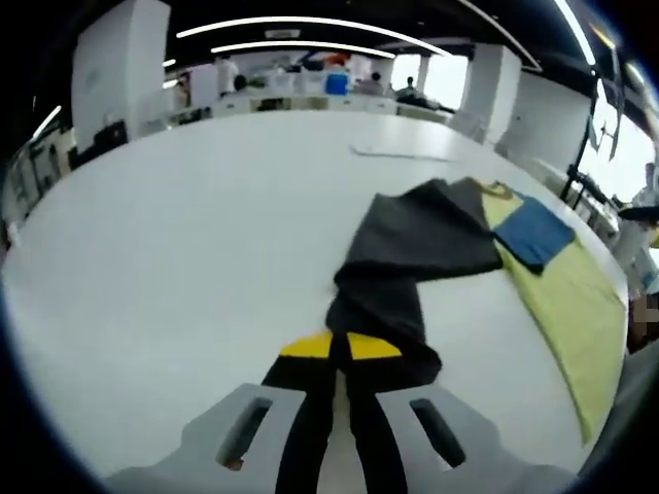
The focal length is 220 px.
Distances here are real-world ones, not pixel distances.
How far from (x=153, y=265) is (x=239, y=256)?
0.316 ft

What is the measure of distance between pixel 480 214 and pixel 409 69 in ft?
20.828

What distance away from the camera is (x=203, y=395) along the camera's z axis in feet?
0.296

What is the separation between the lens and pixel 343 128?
54.4 cm

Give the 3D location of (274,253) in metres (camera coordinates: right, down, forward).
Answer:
(-0.055, 0.008, 0.184)

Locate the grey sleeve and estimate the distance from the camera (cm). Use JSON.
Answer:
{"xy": [407, 256], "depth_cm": 17.3}

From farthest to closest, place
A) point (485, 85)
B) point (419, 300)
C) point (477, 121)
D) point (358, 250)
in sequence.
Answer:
point (485, 85) → point (477, 121) → point (358, 250) → point (419, 300)

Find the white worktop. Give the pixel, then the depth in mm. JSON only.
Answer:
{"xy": [185, 226], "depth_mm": 199}

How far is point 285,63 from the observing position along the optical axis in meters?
4.154

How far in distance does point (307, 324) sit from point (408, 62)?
659.0 cm

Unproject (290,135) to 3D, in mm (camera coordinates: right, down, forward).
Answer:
(-110, -256, 460)

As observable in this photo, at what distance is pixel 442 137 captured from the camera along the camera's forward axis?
649mm

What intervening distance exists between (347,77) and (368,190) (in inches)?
88.96

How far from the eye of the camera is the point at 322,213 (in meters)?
0.229

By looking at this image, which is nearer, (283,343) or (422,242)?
(283,343)

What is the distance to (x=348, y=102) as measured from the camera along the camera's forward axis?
189.2cm

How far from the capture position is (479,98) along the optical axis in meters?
2.684

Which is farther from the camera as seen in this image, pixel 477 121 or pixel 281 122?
pixel 477 121

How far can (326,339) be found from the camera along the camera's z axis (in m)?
0.105
